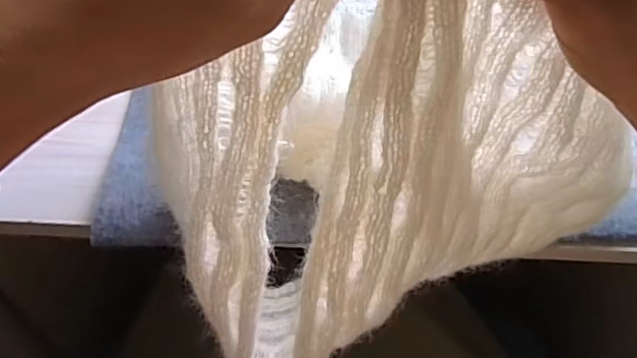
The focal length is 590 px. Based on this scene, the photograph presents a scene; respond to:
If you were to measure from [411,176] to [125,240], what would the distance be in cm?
24.0

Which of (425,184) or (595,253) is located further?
(595,253)

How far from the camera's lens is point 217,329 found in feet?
1.114

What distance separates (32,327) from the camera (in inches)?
25.02

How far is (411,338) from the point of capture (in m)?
0.591

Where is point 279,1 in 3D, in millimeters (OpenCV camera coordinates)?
(-12, -55, 184)

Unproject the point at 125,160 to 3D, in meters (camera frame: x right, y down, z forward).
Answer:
(-0.136, -0.014, 0.441)

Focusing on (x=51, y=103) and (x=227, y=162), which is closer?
(x=51, y=103)

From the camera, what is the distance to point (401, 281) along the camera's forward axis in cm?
29.8

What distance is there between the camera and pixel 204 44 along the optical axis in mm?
185

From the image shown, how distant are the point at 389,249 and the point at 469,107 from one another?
77 millimetres

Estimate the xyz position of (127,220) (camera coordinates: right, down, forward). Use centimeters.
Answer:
(-12.4, 2.6, 41.1)

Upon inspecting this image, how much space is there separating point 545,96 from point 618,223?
20.4 centimetres

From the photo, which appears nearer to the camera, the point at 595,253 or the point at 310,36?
the point at 310,36

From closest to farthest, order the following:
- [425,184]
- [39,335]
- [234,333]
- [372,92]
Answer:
[372,92], [425,184], [234,333], [39,335]

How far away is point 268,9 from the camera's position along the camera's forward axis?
18.3 cm

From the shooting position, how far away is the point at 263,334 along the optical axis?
38.5 cm

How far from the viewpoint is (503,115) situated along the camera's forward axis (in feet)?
0.894

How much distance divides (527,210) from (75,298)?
49.8 centimetres

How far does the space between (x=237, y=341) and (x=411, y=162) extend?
0.159 meters

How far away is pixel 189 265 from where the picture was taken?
1.048 feet

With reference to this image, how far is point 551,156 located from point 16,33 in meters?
0.226

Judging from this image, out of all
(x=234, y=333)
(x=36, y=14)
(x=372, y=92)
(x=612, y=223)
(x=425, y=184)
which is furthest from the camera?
(x=612, y=223)
